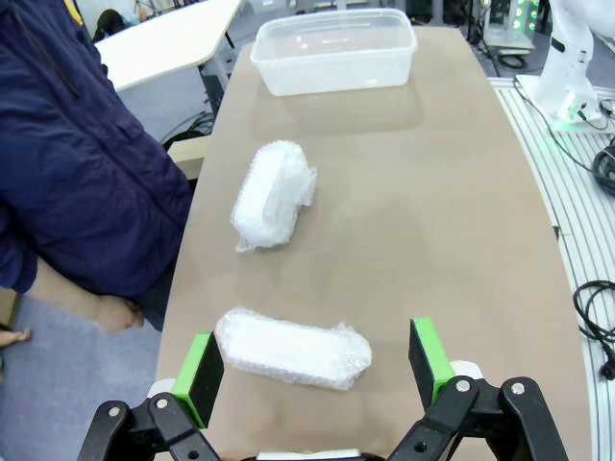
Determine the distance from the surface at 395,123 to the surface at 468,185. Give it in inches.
7.3 inches
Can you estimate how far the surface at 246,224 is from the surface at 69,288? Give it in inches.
15.0 inches
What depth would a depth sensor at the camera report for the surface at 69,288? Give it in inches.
20.9 inches
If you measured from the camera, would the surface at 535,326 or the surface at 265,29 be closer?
the surface at 535,326
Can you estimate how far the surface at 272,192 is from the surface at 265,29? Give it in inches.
18.6 inches
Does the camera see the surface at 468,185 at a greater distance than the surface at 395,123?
no
